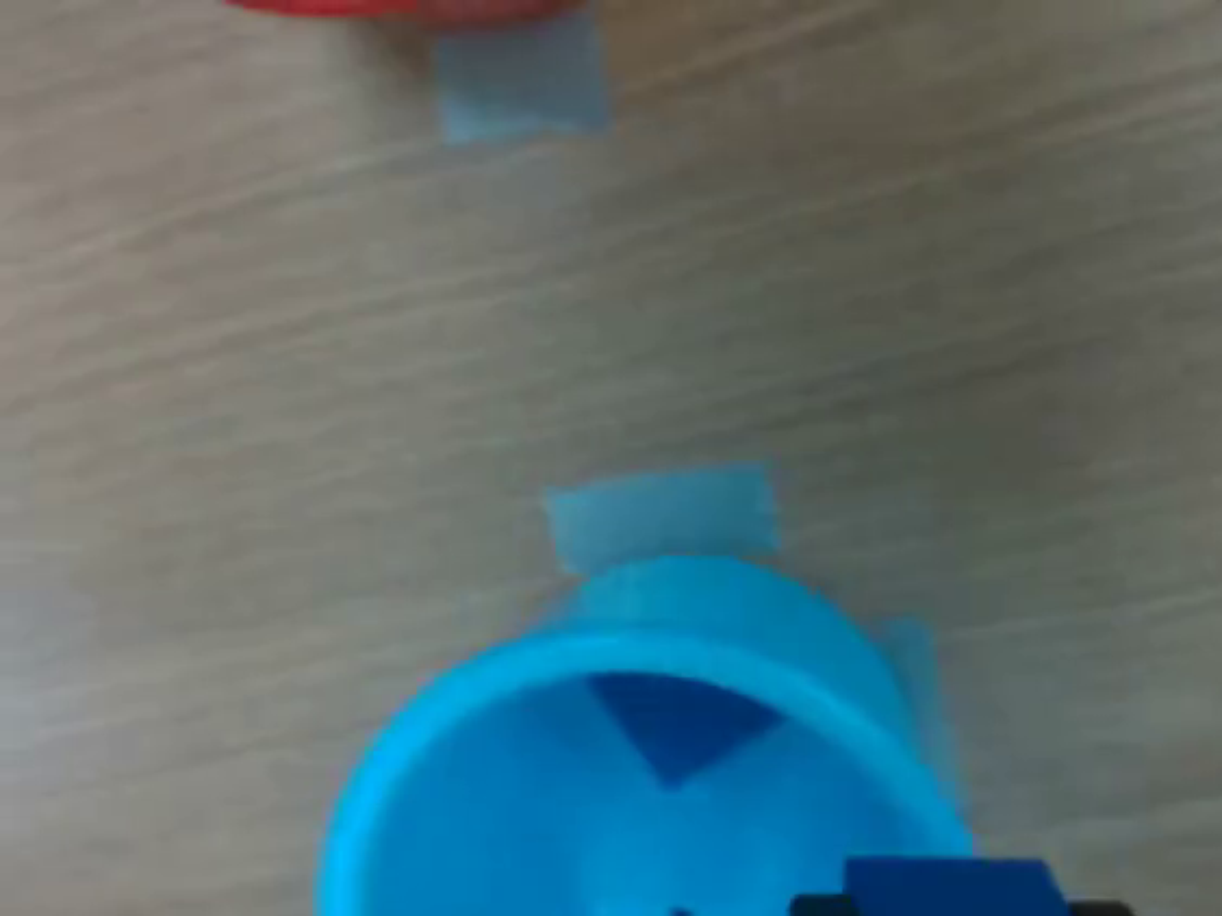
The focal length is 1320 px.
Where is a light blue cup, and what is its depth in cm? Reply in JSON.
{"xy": [576, 841], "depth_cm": 27.1}
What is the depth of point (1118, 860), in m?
0.261
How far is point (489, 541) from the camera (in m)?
0.262
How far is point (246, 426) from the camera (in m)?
0.263
